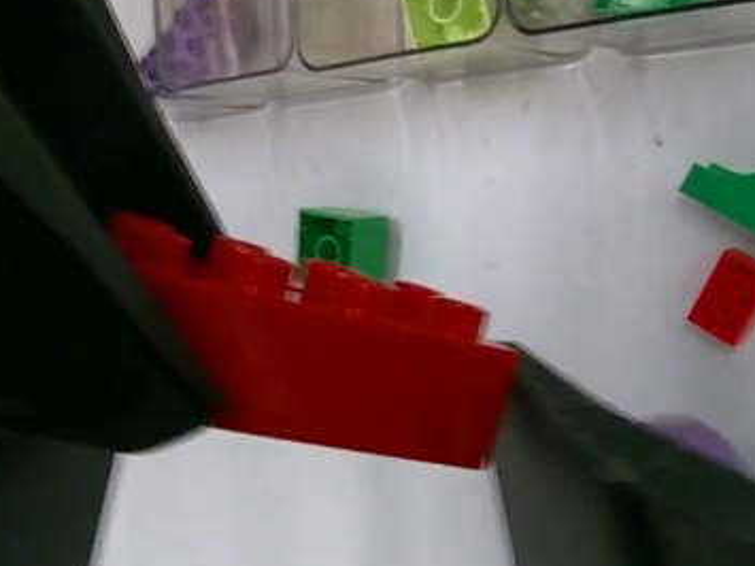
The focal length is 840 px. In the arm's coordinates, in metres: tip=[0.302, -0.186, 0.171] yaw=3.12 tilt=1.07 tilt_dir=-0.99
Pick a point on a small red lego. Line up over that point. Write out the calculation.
Small red lego: pixel (743, 284)
Spot straight below the gripper: (672, 289)
Gap right in the image ≈ 0.025 m
Gap up in the image ≈ 0.005 m
Image right, in the arm's axes = (cos(yaw), sin(yaw)) = (cos(3.12), sin(3.12)) = (-1.000, 0.022)
Image up, in the arm's axes = (-sin(yaw), cos(yaw)) = (-0.022, -1.000)
Move = gap right * image right + gap up * image up = 0.025 * (-1.000, 0.022) + 0.005 * (-0.022, -1.000) = (-0.025, -0.004) m
Target = tip + move = (0.302, -0.186) + (-0.025, -0.004) = (0.277, -0.190) m
Length of the move = sqrt((-0.025)^2 + (-0.004)^2) = 0.025 m
Lined up to begin with (within 0.02 m)? 0.025 >= 0.02, so no
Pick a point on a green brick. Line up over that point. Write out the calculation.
Green brick: pixel (347, 237)
Spot straight below the gripper: (672, 289)
Gap right in the image ≈ -0.121 m
Gap up in the image ≈ 0.013 m
Image right, in the arm's axes = (cos(yaw), sin(yaw)) = (cos(3.12), sin(3.12)) = (-1.000, 0.022)
Image up, in the arm's axes = (-sin(yaw), cos(yaw)) = (-0.022, -1.000)
Move = gap right * image right + gap up * image up = -0.121 * (-1.000, 0.022) + 0.013 * (-0.022, -1.000) = (0.121, -0.016) m
Target = tip + move = (0.302, -0.186) + (0.121, -0.016) = (0.423, -0.202) m
Length of the move = sqrt(0.121^2 + (-0.016)^2) = 0.122 m
Lined up to begin with (within 0.02 m)? 0.122 >= 0.02, so no
